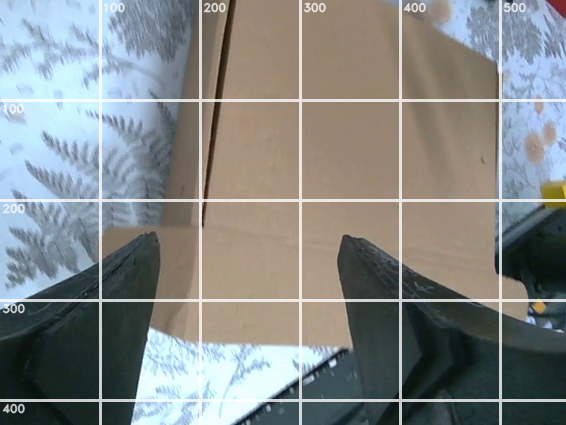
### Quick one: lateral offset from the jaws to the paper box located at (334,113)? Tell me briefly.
Maybe 2.0 in to the right.

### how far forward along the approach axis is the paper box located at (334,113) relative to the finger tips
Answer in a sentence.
It's 5.6 in.

